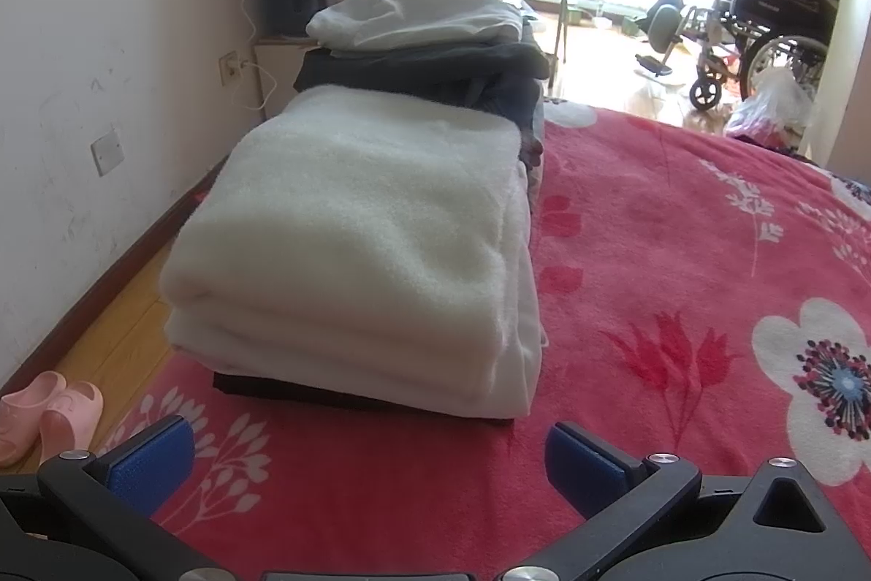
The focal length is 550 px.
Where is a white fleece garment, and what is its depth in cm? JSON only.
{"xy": [360, 231], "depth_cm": 30.7}
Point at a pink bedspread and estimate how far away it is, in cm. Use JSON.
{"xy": [738, 306], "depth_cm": 47.1}
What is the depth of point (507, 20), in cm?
51.4
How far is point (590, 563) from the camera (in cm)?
6.2
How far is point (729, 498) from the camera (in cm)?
7.8
